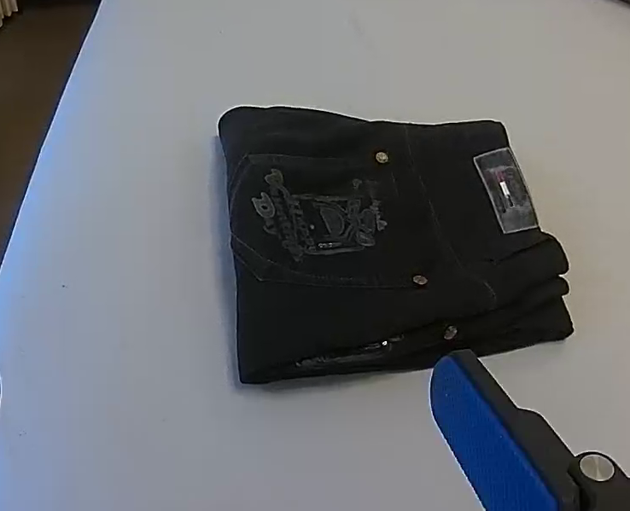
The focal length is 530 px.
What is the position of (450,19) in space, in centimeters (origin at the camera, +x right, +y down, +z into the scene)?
(23.9, -38.2, 80.4)

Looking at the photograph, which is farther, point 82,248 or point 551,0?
point 551,0

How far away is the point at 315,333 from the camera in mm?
393

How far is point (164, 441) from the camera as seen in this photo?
348 millimetres

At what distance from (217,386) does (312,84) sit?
408mm

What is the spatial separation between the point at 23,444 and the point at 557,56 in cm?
90.5

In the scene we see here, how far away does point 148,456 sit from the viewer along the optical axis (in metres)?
0.339

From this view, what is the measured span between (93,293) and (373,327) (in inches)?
8.98

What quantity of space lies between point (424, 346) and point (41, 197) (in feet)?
1.251

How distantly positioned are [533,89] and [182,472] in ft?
2.217

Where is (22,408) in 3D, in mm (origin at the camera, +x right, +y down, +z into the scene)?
(-212, 120, 342)

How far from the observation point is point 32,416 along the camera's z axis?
1.113ft

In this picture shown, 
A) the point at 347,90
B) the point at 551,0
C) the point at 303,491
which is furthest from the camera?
the point at 551,0

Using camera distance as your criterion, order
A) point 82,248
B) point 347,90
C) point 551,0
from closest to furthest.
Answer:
1. point 82,248
2. point 347,90
3. point 551,0

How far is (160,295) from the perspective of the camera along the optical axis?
42.3 centimetres

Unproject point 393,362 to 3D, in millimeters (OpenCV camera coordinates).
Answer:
(62, 82, 401)

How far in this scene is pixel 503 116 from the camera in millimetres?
649

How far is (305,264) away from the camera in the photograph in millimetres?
420

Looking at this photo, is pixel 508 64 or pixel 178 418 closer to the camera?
pixel 178 418

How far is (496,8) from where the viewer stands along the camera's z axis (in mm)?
865

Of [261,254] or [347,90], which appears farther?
[347,90]

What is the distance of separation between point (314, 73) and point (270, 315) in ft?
1.237

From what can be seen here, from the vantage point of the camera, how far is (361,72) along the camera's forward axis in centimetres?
67.0
